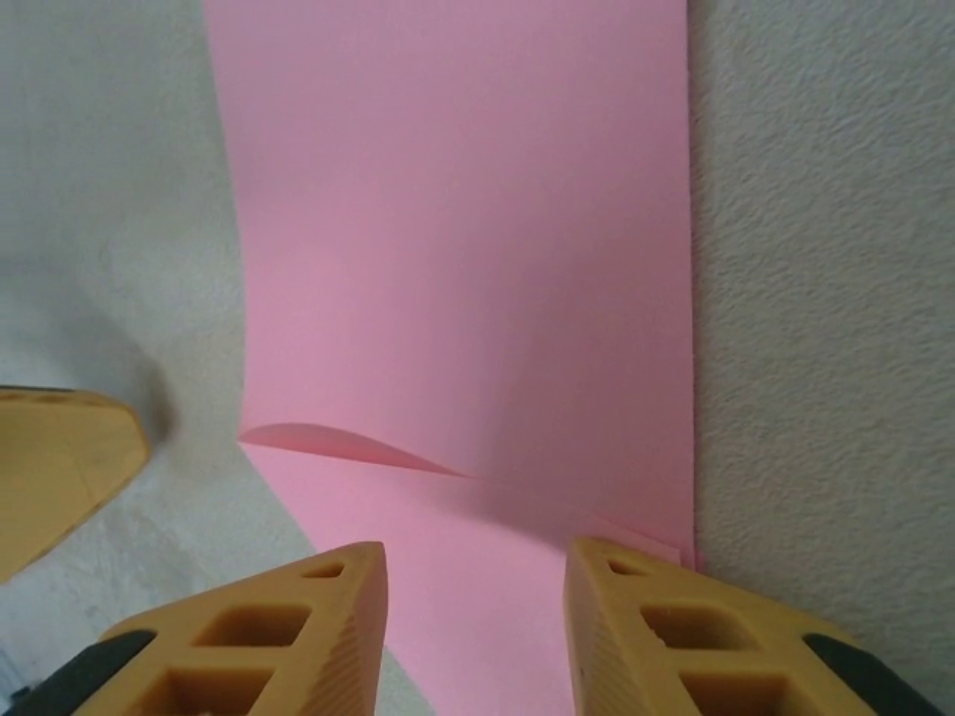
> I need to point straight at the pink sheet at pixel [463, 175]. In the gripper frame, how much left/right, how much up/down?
Left 3 mm; up 56 mm.
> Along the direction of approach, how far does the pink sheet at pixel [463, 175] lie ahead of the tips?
About 24 mm.
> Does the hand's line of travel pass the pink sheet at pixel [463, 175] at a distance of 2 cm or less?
no
